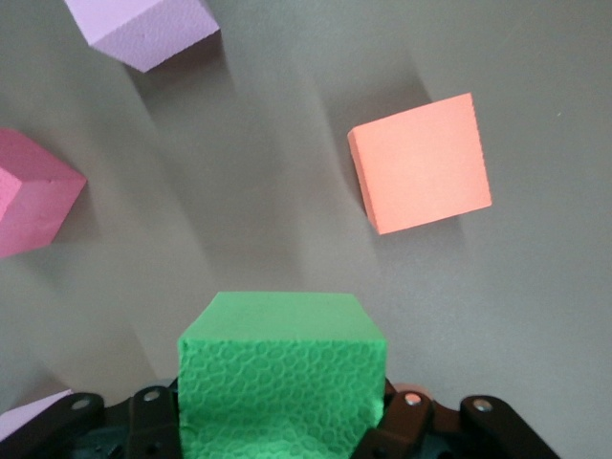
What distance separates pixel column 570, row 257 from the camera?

10.2 inches

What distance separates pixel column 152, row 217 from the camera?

10.5 inches

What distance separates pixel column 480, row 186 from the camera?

7.6 inches

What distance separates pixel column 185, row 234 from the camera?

10.5 inches

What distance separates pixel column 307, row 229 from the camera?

10.3 inches

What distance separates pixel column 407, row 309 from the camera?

10.6 inches

